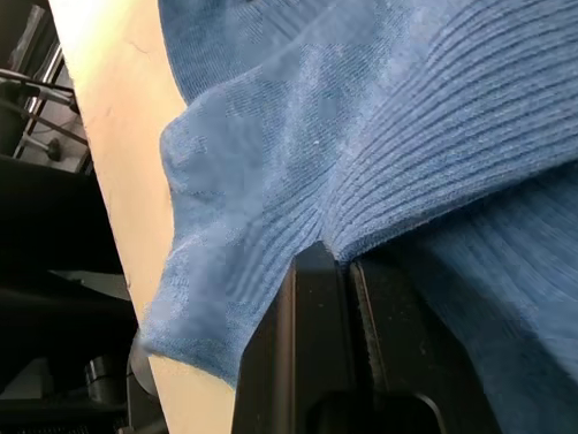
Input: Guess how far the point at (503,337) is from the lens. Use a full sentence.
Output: The range from the camera to the point at (503,337) is 74 millimeters.
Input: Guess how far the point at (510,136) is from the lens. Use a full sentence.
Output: The range from the camera to the point at (510,136) is 66 millimeters.
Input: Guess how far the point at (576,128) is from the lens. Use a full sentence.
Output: The range from the camera to the point at (576,128) is 62 millimeters.
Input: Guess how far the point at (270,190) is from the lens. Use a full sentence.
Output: The range from the camera to the point at (270,190) is 124 millimeters.
